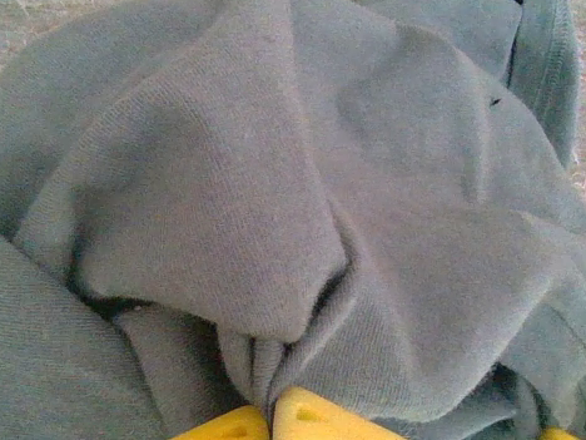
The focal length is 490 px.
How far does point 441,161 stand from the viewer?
17.3 centimetres

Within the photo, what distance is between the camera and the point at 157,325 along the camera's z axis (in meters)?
0.098

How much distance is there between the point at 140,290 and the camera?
0.094 meters

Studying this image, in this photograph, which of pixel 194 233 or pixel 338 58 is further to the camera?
pixel 338 58

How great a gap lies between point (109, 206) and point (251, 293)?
0.038m

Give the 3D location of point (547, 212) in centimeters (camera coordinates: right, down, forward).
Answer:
(10.7, -0.3, 21.3)

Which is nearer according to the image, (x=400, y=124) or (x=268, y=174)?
(x=268, y=174)

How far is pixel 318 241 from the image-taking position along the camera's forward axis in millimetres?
94

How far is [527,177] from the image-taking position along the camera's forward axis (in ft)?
0.698

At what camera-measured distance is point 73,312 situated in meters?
0.100

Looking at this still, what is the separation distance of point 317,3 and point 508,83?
0.426 ft

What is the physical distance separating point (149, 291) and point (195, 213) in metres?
0.017

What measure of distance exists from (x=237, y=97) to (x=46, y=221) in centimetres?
4.7

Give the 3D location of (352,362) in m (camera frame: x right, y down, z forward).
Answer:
(0.012, 0.029, 0.098)

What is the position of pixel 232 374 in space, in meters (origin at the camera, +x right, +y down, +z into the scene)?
(-0.011, 0.029, 0.091)

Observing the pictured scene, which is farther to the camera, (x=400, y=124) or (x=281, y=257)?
(x=400, y=124)

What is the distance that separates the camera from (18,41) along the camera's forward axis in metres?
0.159

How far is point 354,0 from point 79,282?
176mm

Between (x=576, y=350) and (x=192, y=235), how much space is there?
0.156m

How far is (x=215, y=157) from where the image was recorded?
0.307 ft

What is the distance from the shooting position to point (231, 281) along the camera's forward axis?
0.287 ft
